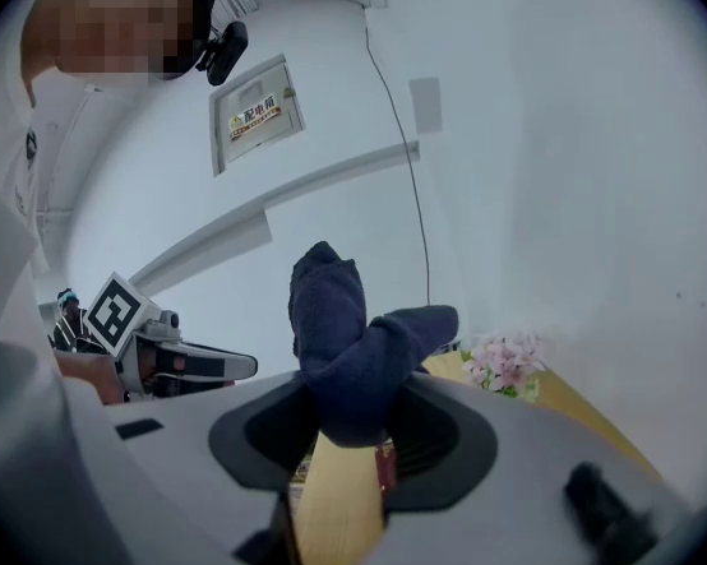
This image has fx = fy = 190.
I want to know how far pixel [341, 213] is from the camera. 28.0 in.
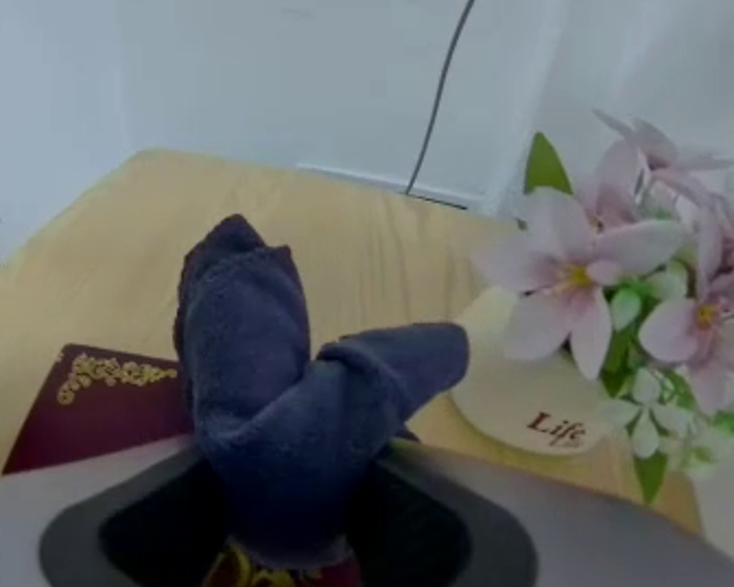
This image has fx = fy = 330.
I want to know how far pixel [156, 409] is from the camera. 4.5 in.
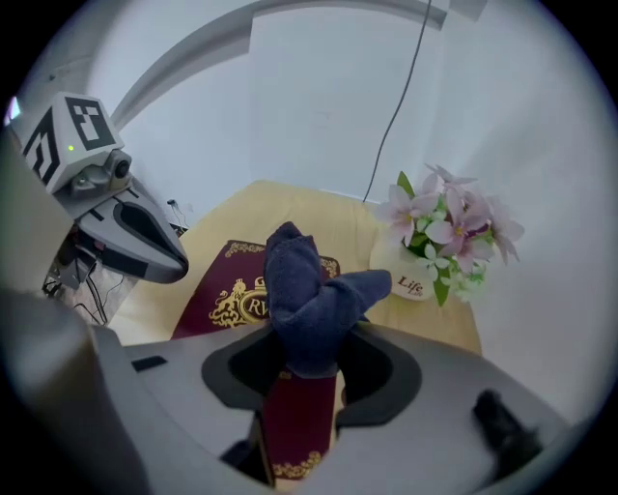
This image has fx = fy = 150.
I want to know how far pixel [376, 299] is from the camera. 3.9 in.
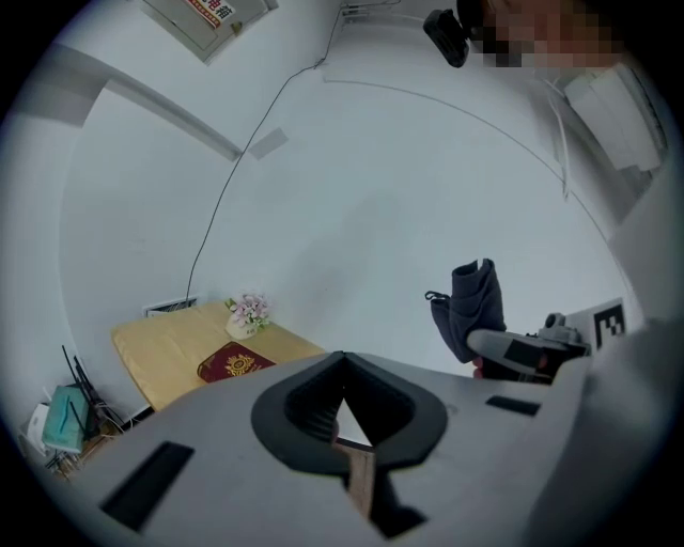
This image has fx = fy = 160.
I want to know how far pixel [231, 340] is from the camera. 20.0 in.
